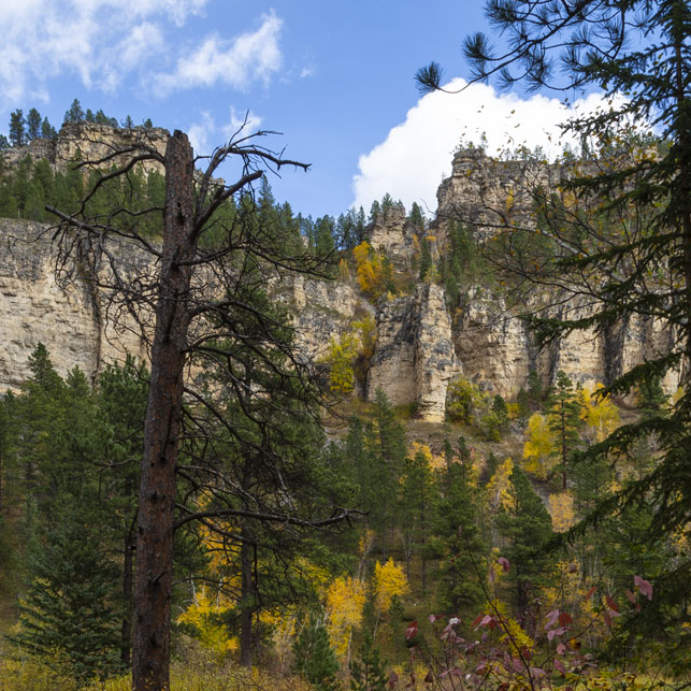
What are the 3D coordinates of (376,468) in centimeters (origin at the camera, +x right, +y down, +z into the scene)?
(188, 785, 4458)

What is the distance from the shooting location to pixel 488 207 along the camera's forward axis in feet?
19.7

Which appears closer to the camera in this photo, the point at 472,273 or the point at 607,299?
the point at 607,299

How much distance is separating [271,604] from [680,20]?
45.4ft

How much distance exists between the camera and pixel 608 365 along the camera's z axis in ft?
256

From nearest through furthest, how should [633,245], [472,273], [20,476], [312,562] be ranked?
1. [633,245]
2. [312,562]
3. [20,476]
4. [472,273]

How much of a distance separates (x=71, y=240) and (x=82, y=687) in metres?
13.0

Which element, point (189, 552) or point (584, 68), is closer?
point (584, 68)

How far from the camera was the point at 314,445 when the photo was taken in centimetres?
1934

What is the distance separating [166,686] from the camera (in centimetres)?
601

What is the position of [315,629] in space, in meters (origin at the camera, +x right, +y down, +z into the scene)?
(-0.92, 8.01, 19.63)

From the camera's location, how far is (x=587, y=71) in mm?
3674

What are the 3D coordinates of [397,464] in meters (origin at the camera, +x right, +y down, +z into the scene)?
(3.54, 8.45, 49.42)

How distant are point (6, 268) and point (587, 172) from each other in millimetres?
69816

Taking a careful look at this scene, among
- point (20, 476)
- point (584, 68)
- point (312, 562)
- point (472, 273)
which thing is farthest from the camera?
point (472, 273)

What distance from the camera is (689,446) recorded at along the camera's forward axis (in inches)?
268

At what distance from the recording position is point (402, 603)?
4003 cm

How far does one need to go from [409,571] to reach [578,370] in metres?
41.1

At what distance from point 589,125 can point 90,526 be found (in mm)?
14153

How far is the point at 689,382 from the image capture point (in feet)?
23.4

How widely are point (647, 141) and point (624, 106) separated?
3.10 ft

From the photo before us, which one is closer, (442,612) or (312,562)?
(312,562)

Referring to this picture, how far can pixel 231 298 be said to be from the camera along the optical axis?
6.36m
